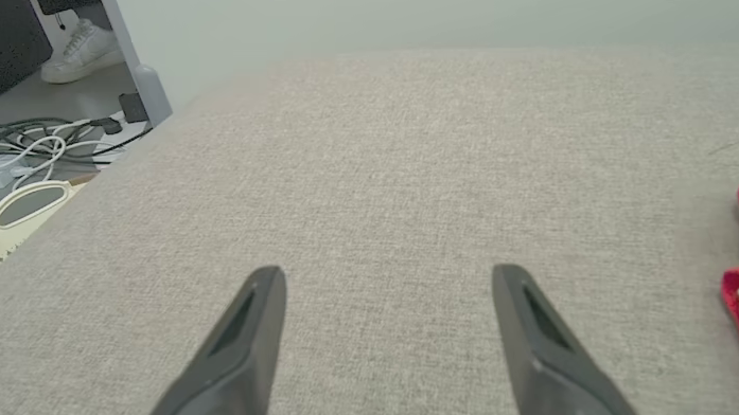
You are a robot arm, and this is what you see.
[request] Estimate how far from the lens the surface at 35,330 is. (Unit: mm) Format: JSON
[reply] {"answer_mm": 239}
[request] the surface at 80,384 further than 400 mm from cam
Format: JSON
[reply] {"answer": false}
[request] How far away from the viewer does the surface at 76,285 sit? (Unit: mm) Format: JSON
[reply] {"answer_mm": 259}
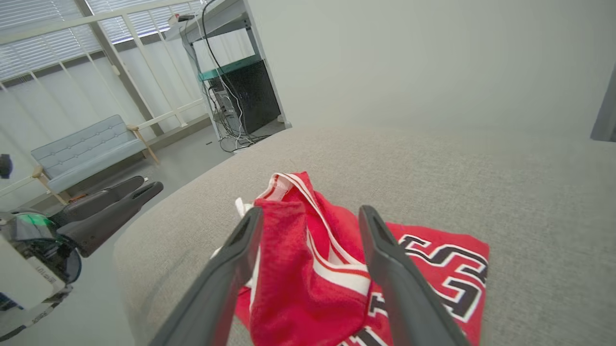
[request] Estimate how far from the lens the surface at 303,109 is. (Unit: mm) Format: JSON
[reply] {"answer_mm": 954}
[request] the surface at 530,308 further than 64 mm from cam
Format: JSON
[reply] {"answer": true}
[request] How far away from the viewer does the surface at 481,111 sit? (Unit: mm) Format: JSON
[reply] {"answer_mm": 546}
